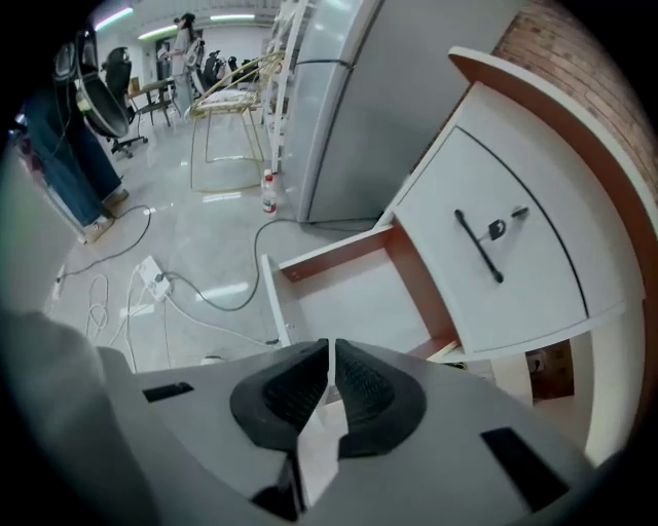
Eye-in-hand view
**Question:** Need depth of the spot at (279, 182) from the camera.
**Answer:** 0.921m

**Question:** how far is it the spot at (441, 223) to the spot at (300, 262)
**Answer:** 0.268m

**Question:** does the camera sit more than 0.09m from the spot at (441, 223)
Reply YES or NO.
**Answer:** YES

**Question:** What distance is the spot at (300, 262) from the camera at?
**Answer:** 0.321m

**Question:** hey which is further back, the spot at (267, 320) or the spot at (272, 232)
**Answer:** The spot at (272, 232)

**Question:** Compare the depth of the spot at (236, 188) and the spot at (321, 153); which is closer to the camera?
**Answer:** The spot at (321, 153)

